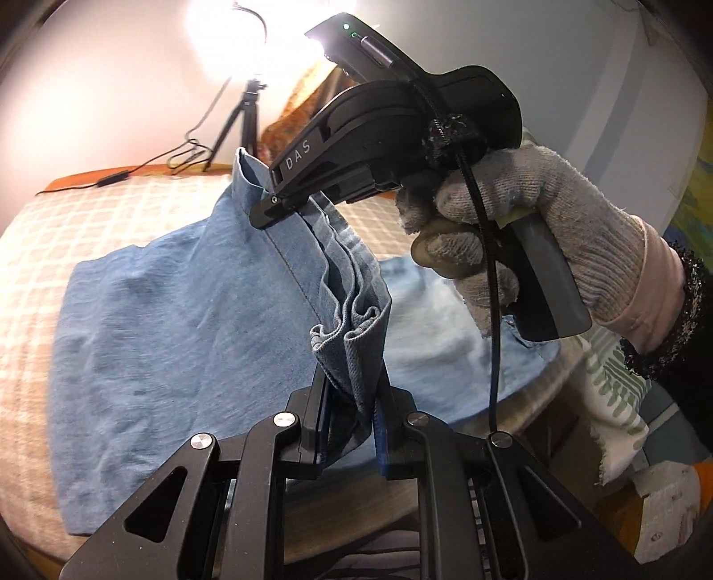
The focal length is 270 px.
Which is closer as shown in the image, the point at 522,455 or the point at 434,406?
the point at 522,455

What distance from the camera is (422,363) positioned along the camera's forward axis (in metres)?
0.25

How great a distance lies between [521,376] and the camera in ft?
0.97

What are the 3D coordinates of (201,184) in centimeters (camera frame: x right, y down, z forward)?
(-32.8, -24.5, 49.3)

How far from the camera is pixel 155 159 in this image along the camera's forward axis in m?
0.51

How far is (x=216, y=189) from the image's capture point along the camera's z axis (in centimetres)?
49.8

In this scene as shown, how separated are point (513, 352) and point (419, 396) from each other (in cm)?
17.8

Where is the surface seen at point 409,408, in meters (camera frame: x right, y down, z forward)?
(0.019, 0.038, 0.085)

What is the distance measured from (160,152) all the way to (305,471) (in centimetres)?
78.2

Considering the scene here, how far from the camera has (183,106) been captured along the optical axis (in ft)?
1.46

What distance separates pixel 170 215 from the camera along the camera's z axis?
38.6 cm

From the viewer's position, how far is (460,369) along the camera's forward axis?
25.9cm

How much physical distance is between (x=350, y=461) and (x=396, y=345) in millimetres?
117

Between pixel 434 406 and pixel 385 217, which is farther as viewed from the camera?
pixel 385 217

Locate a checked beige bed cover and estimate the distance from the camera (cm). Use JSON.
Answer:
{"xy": [134, 205], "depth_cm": 37.6}

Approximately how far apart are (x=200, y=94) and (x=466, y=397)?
0.78 m

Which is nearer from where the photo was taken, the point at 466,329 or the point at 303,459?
the point at 303,459

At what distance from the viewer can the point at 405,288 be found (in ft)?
1.08
